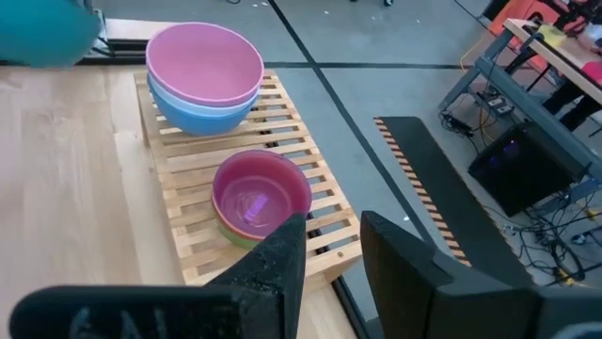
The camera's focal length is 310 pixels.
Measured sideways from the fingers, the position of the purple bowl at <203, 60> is 15.4 cm to the left.
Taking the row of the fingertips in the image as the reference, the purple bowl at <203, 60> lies above it.
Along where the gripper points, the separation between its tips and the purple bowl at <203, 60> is 37.3 cm.
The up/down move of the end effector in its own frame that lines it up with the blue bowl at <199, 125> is 2.7 cm down.
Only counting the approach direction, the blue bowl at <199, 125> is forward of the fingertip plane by 29.4 cm.
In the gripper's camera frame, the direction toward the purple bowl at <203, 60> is up.
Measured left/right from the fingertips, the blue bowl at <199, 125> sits 14.4 cm to the left.
